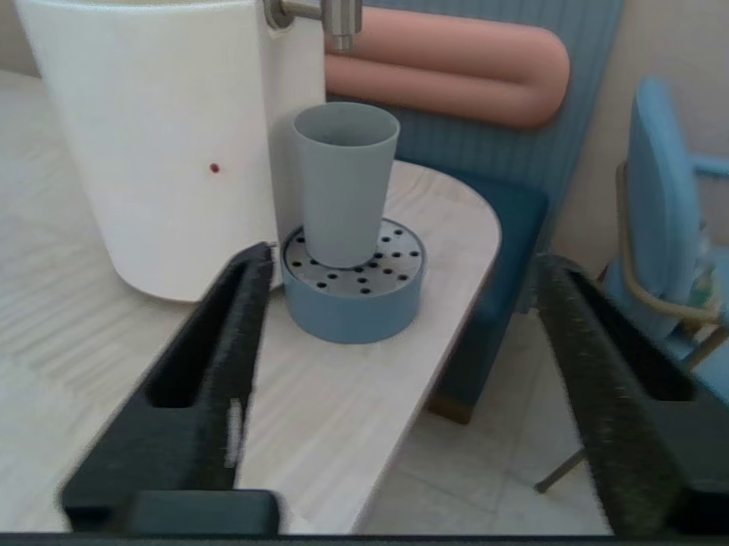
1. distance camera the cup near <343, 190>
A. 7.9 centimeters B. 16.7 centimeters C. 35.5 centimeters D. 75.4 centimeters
C
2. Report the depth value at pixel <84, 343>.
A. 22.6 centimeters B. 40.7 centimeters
B
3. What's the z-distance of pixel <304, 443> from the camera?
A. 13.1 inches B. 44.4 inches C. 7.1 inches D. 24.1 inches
A
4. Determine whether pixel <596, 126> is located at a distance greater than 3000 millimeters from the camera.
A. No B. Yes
A
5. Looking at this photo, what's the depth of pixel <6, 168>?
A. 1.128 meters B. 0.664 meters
B
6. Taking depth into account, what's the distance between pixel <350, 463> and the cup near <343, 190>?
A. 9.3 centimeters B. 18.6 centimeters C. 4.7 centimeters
B
